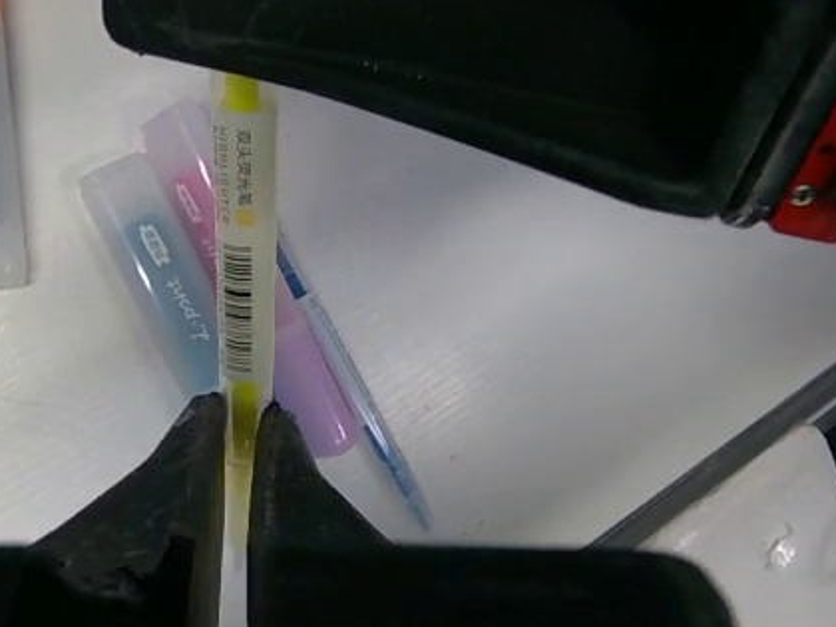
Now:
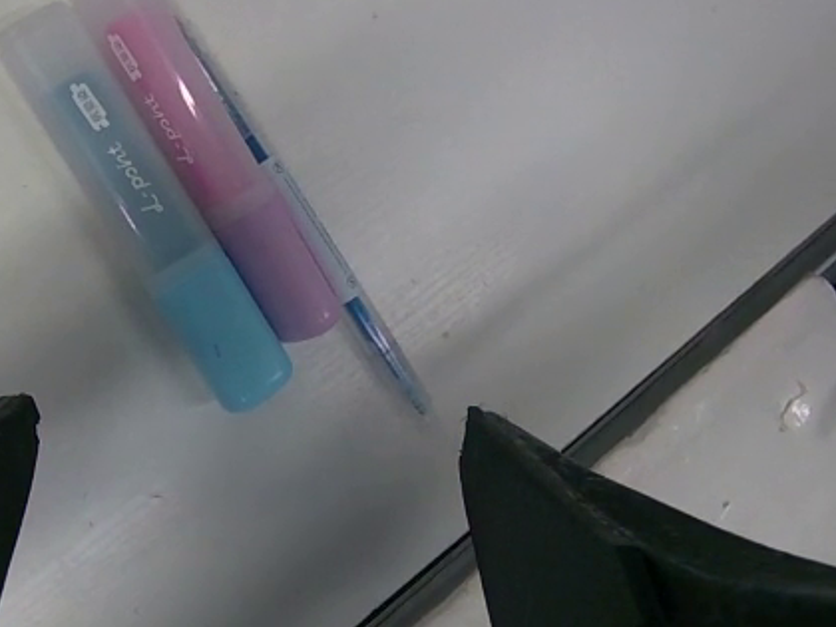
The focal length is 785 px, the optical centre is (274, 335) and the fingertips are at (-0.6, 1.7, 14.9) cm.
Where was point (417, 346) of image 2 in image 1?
[426, 467]
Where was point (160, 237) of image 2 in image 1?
[204, 362]
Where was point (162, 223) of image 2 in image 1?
[207, 350]
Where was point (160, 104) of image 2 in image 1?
[215, 245]
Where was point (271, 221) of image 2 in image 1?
[304, 353]
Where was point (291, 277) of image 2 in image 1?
[317, 404]
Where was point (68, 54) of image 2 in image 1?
[140, 198]
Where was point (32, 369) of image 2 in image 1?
[83, 464]
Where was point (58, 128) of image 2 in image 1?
[125, 259]
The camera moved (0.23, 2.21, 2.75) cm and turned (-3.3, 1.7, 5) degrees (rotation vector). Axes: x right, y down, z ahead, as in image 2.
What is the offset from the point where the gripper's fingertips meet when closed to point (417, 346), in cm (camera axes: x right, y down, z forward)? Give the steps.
Same point in image 1: (426, 467)
Lens distortion: small
Corrected for the turn = (426, 467) rotated by (3.3, -1.7, -5) degrees = (410, 408)
Parallax in y = 408 − 346 = 62 px
Pixels from centre = 408 − 335 = 73 px
Depth = (focal length × move down − pixels from centre × move ahead) / parallax = (785 × 2.21 − 73 × 2.75) / 62 = (1734.85 − 200.75) / 62 = 1534.1 / 62 = 24.7 cm
Right of the camera = (x − centre x) × depth / focal length = (417 − 274) × 24.7 / 785 = 4.5 cm
Down from the camera = (y − centre y) × depth / focal length = (346 − 335) × 24.7 / 785 = 0.3 cm
From the fingertips = (right, down, depth) − fingertips = (4.5, 0.3, 24.7) − (-0.6, 1.7, 14.9) = (5.1, -1.4, 9.8) cm
Would the fingertips close on that exact spot? no
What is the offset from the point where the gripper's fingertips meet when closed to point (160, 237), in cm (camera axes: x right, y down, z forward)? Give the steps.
Same point in image 1: (204, 362)
Lens distortion: small
Corrected for the turn = (204, 362) rotated by (3.3, -1.7, -5) degrees = (181, 324)
Parallax in y = 324 − 237 = 87 px
Pixels from centre = 324 − 335 = -11 px
Depth = (focal length × move down − pixels from centre × move ahead) / parallax = (785 × 2.21 − (-11) × 2.75) / 87 = (1734.85 − (-30.25)) / 87 = 1765.1 / 87 = 20.3 cm
Right of the camera = (x − centre x) × depth / focal length = (160 − 274) × 20.3 / 785 = -2.9 cm
Down from the camera = (y − centre y) × depth / focal length = (237 − 335) × 20.3 / 785 = -2.5 cm
From the fingertips = (right, down, depth) − fingertips = (-2.9, -2.5, 20.3) − (-0.6, 1.7, 14.9) = (-2.3, -4.2, 5.4) cm
Would the fingertips close on that exact spot? no
